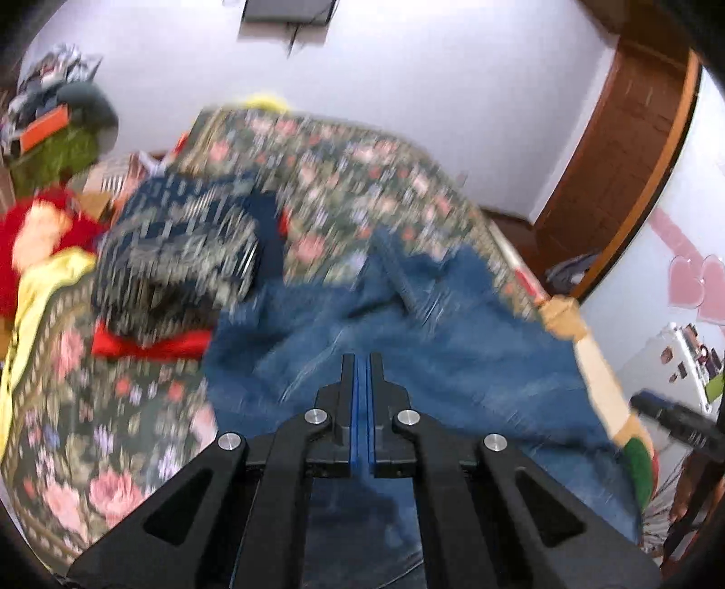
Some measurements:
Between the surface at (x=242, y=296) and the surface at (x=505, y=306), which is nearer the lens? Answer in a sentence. The surface at (x=242, y=296) sits closer.
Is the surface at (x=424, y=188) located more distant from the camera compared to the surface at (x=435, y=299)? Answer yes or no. yes
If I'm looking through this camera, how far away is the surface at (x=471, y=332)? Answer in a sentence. Its depth is about 13 in.
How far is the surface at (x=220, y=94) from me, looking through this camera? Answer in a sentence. It's 38 in away.
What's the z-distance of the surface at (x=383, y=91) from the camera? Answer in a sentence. It's about 45 in away.
